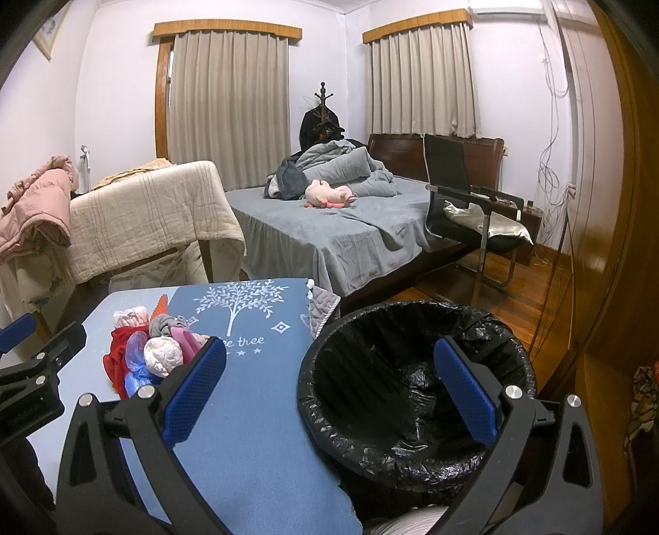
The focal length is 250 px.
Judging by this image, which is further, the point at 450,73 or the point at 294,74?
the point at 294,74

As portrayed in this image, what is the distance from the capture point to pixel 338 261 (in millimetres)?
1020

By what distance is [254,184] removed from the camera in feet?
9.036

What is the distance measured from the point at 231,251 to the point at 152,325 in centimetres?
55.5

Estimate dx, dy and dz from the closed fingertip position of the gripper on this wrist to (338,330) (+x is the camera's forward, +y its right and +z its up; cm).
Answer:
(26.7, 1.2, -6.0)

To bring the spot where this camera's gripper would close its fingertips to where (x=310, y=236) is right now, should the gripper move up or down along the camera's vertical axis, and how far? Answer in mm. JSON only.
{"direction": "up", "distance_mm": 174}

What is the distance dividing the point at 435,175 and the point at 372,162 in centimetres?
70.7

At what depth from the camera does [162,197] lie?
0.666 meters

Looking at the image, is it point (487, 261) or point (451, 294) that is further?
point (487, 261)

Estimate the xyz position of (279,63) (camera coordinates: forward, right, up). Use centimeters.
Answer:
(225.8, -61.7, 249.4)

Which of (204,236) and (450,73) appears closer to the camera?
(204,236)

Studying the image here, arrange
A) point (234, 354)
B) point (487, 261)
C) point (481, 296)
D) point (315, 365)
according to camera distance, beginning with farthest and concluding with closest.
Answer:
point (487, 261)
point (481, 296)
point (234, 354)
point (315, 365)

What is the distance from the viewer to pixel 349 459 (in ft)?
0.635

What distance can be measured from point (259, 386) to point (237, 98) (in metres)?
2.944

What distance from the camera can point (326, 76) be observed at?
8.750ft

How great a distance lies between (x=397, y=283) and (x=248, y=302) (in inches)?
41.76

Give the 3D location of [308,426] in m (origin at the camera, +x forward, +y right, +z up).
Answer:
(0.245, -0.025, -0.177)

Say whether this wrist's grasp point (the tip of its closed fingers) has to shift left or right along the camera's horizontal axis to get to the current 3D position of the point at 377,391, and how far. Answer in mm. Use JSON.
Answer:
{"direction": "right", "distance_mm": 80}

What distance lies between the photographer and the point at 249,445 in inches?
8.95

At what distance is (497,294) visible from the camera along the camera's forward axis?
4.454 feet

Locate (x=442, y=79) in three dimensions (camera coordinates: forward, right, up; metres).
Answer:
(1.890, 1.166, 1.992)

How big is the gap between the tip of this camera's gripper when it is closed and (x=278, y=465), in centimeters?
20.1

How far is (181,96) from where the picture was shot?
1808 millimetres

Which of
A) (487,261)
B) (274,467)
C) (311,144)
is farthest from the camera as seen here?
(311,144)

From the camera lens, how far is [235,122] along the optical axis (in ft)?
7.564

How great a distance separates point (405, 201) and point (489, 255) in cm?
99.0

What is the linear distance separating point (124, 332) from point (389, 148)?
123.68 inches
